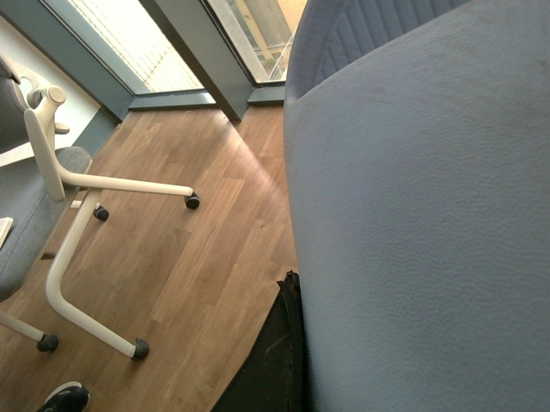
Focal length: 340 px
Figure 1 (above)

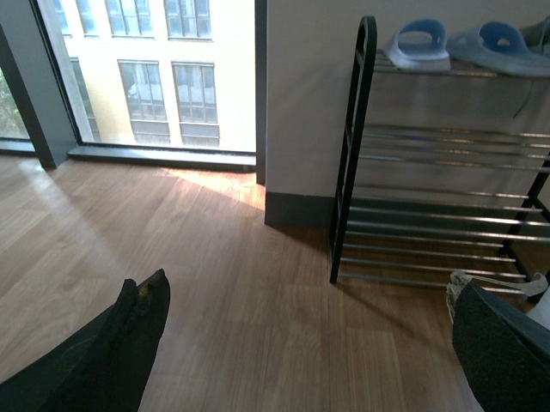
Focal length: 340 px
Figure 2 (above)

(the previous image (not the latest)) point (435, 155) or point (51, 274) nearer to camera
point (435, 155)
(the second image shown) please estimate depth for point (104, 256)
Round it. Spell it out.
eighty-five centimetres
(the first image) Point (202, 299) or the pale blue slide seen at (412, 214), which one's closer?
the pale blue slide seen at (412, 214)
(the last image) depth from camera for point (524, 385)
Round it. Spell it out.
seven centimetres
